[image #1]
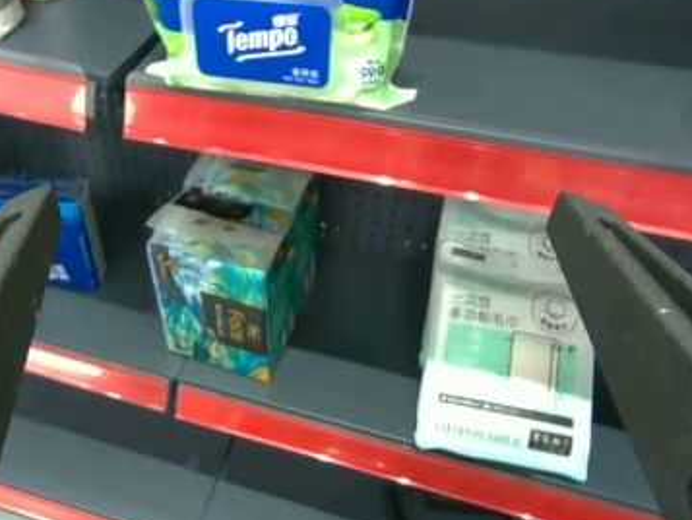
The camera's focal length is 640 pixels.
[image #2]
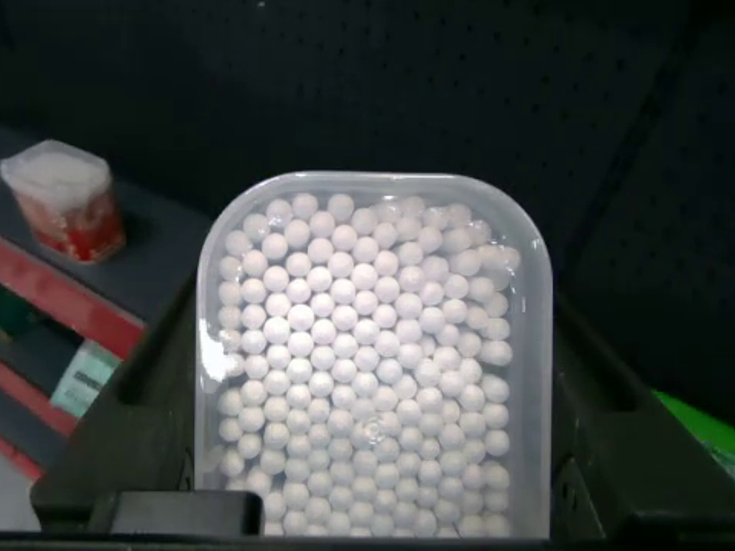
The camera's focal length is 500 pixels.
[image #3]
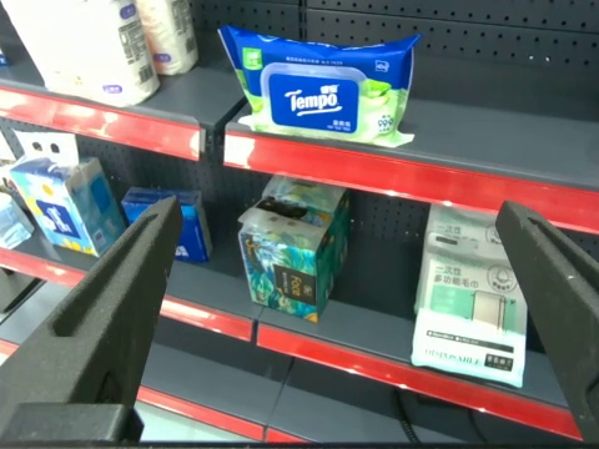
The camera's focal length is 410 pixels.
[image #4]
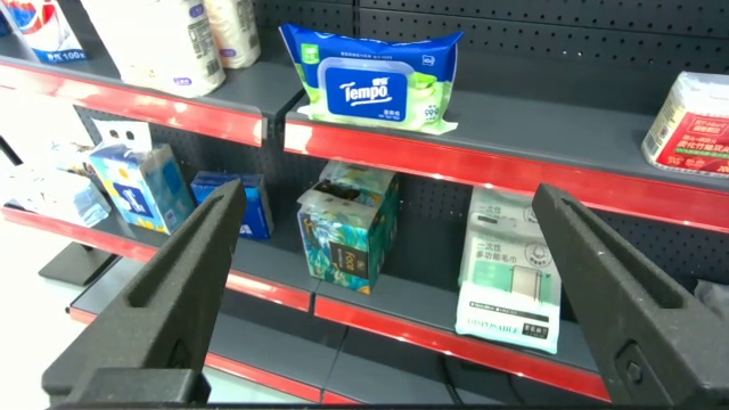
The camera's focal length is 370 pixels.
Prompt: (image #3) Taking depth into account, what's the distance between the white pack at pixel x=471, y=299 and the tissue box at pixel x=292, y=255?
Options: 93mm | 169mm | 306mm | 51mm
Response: 306mm

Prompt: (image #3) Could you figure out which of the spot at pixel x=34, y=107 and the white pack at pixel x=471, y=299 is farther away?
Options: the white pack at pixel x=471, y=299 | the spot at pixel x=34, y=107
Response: the white pack at pixel x=471, y=299

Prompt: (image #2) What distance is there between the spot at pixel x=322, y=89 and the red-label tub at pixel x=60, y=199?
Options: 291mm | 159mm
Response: 291mm

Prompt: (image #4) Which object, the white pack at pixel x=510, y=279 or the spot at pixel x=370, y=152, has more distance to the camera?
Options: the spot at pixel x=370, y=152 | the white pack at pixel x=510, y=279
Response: the white pack at pixel x=510, y=279

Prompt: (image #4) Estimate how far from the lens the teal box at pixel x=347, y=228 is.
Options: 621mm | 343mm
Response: 621mm

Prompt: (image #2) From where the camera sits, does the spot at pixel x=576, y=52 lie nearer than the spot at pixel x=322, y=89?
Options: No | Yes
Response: Yes

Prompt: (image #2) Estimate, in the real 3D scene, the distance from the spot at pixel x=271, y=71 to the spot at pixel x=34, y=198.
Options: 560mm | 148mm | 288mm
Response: 288mm

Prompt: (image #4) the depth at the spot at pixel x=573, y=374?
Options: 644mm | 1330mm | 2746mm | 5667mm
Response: 644mm

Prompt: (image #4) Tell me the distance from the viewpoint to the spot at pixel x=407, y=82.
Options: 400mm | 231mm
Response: 400mm

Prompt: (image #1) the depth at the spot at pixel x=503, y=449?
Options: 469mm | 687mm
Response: 687mm

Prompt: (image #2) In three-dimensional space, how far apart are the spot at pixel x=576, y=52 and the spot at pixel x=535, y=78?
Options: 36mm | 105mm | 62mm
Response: 36mm

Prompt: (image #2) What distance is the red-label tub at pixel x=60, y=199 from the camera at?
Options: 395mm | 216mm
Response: 395mm

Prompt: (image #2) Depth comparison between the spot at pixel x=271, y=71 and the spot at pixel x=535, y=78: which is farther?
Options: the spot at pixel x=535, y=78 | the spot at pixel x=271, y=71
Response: the spot at pixel x=271, y=71

